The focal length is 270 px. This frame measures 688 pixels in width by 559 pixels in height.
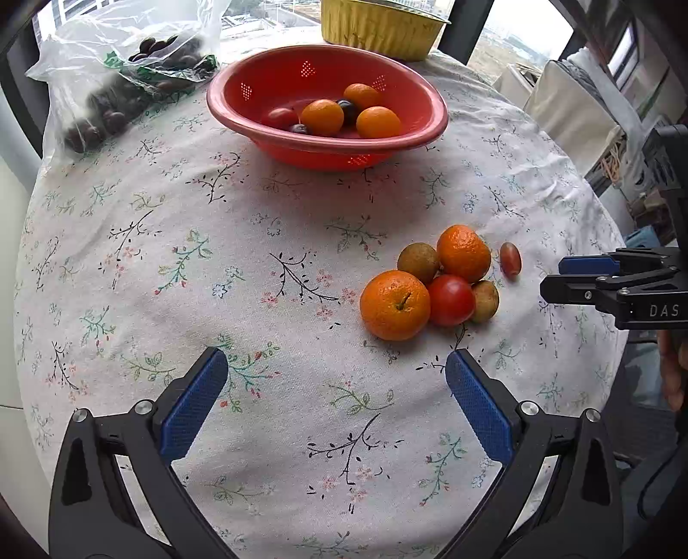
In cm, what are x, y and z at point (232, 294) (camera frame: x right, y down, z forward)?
(-6.1, 1.1, 14.9)

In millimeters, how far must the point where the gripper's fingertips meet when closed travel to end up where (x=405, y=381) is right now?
49

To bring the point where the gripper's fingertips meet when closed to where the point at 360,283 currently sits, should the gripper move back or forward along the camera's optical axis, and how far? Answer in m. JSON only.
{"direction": "forward", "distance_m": 0.033}

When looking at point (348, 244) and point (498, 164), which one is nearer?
point (348, 244)

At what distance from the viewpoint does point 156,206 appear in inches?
6.59

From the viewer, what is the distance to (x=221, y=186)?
0.181 metres

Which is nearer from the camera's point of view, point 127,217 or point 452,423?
point 452,423

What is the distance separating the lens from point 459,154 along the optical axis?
230mm

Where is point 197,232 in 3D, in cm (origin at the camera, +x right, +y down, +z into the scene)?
(-9.5, -3.0, 16.3)

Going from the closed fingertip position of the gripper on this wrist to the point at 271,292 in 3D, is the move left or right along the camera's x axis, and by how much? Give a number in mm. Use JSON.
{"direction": "left", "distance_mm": 37}

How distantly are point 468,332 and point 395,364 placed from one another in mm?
57

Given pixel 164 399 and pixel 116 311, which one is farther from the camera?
pixel 116 311

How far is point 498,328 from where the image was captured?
161 millimetres

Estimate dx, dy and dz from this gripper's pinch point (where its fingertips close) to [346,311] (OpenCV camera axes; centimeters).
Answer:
(0.7, -1.4, 2.5)

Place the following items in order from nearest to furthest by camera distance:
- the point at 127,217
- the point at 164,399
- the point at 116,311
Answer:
the point at 164,399 < the point at 116,311 < the point at 127,217

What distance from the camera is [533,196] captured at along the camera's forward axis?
0.229 metres

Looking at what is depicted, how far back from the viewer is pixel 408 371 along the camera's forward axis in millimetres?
143

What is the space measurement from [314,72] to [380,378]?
0.950 ft

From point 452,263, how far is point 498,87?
3.643 feet

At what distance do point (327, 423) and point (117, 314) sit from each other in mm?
151

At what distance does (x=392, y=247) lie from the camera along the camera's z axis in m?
0.177

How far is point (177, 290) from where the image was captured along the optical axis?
144 millimetres

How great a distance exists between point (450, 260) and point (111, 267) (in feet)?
0.768

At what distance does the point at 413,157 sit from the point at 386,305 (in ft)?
0.512

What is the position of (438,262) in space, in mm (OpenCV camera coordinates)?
(62, -8, 151)

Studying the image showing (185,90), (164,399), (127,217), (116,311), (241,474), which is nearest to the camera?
(164,399)

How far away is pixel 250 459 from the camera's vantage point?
11.4 cm
